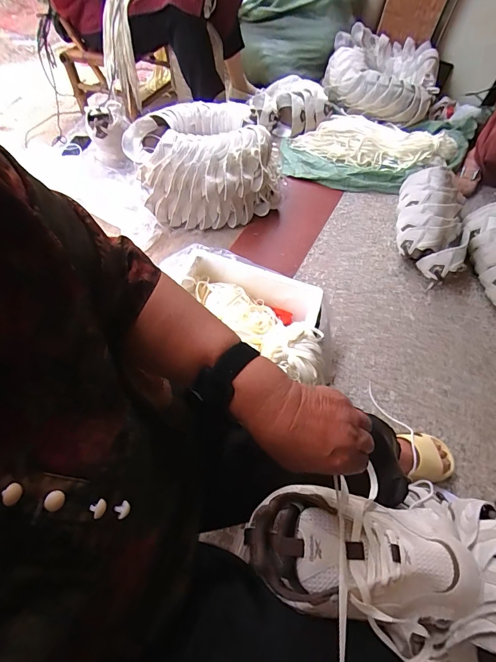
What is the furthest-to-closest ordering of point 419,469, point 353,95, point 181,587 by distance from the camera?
point 353,95 > point 419,469 > point 181,587

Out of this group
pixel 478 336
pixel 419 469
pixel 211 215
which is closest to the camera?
pixel 419 469

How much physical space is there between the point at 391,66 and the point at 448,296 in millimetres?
1097

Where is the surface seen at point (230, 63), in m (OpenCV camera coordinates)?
(-0.079, -1.205, 1.676)

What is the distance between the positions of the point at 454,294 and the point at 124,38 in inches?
58.94

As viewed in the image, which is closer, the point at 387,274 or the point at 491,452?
the point at 491,452

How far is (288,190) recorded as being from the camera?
1.29 m

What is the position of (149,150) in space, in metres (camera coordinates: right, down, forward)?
(-0.336, -0.613, 1.262)

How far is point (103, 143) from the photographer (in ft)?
4.36

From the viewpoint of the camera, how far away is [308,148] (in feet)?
4.76

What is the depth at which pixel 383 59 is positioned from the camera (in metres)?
1.58

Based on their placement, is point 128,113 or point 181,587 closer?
point 181,587

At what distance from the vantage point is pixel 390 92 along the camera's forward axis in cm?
143.0

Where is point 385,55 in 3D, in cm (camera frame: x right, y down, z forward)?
(57.8, -115.9, 156.5)

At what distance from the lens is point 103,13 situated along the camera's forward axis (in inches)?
52.66

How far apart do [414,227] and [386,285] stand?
0.19 m

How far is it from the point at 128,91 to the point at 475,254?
1457 millimetres

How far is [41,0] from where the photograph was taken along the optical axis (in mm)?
1394

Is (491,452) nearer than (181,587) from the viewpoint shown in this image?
No

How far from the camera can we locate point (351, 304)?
3.535 feet

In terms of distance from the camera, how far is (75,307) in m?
0.23

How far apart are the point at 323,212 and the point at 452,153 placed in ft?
1.73

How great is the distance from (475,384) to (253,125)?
967 millimetres
